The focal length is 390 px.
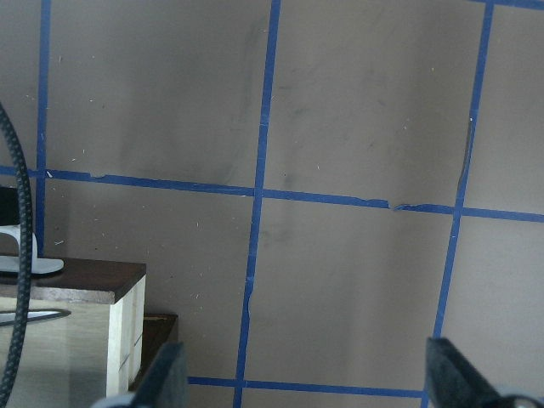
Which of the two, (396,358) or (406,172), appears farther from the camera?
(396,358)

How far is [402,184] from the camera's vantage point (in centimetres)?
45.6

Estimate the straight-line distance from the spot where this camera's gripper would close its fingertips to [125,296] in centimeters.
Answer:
17.3

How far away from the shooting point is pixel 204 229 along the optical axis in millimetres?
454

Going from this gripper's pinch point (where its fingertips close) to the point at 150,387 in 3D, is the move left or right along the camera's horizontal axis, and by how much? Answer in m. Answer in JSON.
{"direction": "left", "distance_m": 0.048}

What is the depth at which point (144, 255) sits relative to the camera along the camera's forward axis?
0.46m

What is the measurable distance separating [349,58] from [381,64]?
3.6 centimetres

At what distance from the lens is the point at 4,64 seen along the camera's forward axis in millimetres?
418

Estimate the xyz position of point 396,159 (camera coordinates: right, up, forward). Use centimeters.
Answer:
(14.1, 5.3, 45.2)

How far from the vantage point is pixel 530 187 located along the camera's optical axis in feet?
1.52

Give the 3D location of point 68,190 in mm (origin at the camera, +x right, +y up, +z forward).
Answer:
(-229, 17, 441)

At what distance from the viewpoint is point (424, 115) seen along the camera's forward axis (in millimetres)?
446

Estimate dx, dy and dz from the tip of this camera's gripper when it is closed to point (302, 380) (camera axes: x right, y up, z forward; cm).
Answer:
(2.4, -15.8, 32.6)

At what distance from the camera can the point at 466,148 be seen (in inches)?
17.85

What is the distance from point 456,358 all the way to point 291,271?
0.34 m

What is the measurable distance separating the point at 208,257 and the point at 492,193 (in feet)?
1.12

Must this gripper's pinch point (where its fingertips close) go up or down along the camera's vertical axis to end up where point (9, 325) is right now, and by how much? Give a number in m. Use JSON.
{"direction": "down", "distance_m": 0.041}

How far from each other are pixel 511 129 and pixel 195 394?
0.49 metres

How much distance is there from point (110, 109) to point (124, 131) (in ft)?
0.09

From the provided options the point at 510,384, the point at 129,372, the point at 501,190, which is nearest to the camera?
the point at 129,372

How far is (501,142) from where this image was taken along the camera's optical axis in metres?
0.45

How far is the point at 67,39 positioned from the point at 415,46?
37.5cm

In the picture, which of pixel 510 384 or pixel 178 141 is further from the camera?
pixel 510 384

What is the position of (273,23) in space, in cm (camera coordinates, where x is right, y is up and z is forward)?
(0.0, 19.6, 42.3)

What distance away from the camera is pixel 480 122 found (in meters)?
0.45

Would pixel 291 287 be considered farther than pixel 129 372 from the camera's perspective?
Yes

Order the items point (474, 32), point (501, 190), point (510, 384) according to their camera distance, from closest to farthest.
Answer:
point (474, 32)
point (501, 190)
point (510, 384)
